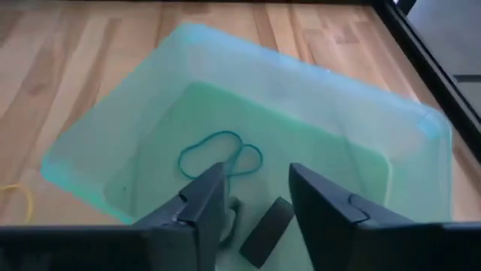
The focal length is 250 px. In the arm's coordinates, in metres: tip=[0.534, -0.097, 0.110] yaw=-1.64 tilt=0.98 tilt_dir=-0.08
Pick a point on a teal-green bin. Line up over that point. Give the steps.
Teal-green bin: pixel (248, 113)
Spot straight below the gripper: (249, 231)
Gap right in the picture ≈ 0.001 m
Gap up in the picture ≈ 0.127 m
Picture right, in the arm's axes = (cos(yaw), sin(yaw)) = (cos(-1.64), sin(-1.64)) = (-0.069, -0.998)
Picture up, in the arm's axes = (-sin(yaw), cos(yaw)) = (0.998, -0.069)
Move = gap right × picture right + gap up × picture up = 0.001 × (-0.069, -0.998) + 0.127 × (0.998, -0.069) = (0.127, -0.010) m
New position = tip + move = (0.534, -0.097) + (0.127, -0.010) = (0.661, -0.107) m
Length of the move = √(0.127² + (-0.010)²) = 0.127 m
Lined up before moving (within 0.02 m)? 0.127 ≥ 0.02, so no
